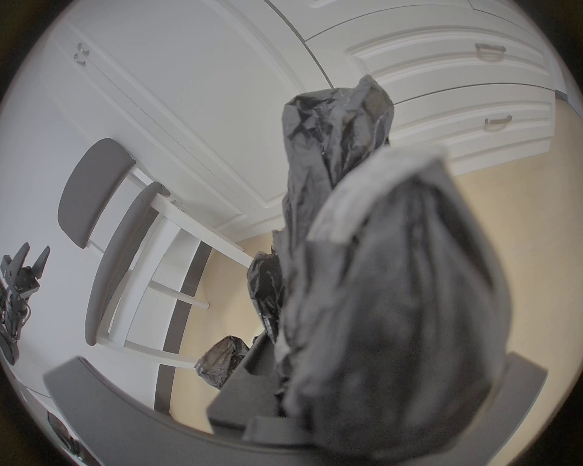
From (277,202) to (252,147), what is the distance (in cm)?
20.5

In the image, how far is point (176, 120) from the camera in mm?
296

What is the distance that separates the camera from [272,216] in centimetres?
58.7

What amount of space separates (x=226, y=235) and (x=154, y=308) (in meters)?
0.56

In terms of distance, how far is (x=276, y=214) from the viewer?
1.897ft

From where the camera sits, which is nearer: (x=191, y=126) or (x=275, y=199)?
(x=191, y=126)

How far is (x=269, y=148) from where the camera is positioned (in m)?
0.36

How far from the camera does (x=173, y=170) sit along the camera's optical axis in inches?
17.21

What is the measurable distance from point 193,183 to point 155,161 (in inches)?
6.43

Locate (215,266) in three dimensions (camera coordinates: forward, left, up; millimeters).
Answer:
(827, 426, -188)

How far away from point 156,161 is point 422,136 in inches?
30.55

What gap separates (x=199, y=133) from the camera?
332 millimetres

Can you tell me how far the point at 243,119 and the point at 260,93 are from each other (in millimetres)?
74

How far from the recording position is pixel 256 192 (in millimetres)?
493

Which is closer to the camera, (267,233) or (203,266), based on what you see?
(267,233)

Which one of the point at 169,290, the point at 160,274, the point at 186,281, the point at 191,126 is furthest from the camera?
the point at 186,281

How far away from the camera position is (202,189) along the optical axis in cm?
50.5

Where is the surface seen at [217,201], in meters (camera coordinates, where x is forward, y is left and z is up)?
(0.551, 0.275, 0.119)

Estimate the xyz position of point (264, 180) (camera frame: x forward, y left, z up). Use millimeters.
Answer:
(453, 79, 156)

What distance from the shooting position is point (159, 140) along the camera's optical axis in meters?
0.34

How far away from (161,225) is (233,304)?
46.6cm

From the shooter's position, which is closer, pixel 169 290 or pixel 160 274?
pixel 169 290

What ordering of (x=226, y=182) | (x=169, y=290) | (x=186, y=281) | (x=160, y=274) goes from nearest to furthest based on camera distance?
(x=226, y=182) → (x=169, y=290) → (x=160, y=274) → (x=186, y=281)
